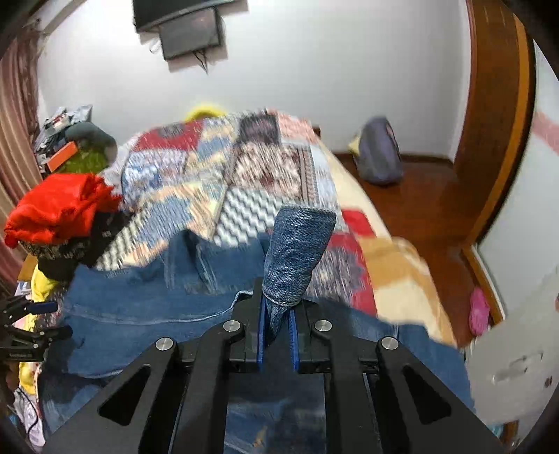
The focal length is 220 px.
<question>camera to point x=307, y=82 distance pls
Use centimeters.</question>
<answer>112.0 centimeters, roughly.</answer>
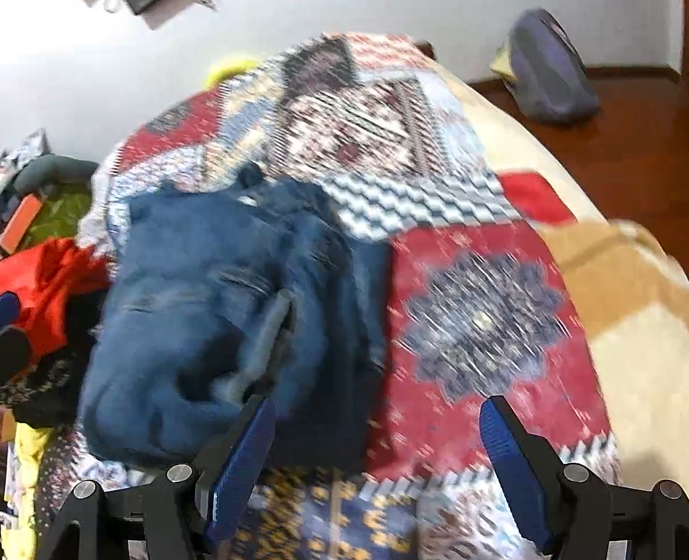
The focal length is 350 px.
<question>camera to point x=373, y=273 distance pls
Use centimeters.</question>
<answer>26.2 centimeters, roughly.</answer>
